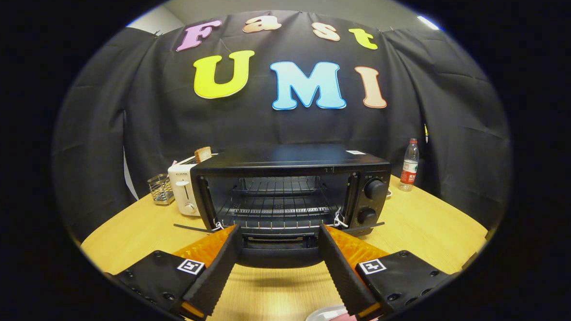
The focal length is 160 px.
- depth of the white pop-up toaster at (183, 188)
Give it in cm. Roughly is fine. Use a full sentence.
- The white pop-up toaster at (183, 188) appears at a camera distance of 32 cm.
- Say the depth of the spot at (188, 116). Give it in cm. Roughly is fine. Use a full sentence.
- The spot at (188, 116) sits 62 cm from the camera.
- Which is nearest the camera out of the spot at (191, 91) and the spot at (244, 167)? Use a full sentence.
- From the camera's viewpoint, the closer of the spot at (191, 91) and the spot at (244, 167) is the spot at (244, 167).
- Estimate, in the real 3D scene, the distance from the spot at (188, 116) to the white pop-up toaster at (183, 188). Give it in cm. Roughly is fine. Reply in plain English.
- Straight-line distance, the spot at (188, 116) to the white pop-up toaster at (183, 188): 48 cm.
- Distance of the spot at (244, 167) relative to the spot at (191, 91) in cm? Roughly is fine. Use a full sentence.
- The direct distance between the spot at (191, 91) and the spot at (244, 167) works out to 68 cm.
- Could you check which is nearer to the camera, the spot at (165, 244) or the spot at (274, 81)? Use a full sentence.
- The spot at (165, 244) and the spot at (274, 81) differ in depth, and the closer of them is the spot at (165, 244).
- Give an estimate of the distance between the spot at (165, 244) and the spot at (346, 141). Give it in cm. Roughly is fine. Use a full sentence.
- A straight line from the spot at (165, 244) to the spot at (346, 141) would be 81 cm long.
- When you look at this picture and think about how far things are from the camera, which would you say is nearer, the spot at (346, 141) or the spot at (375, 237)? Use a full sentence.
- Between the spot at (346, 141) and the spot at (375, 237), the one more in the foreground is the spot at (375, 237).
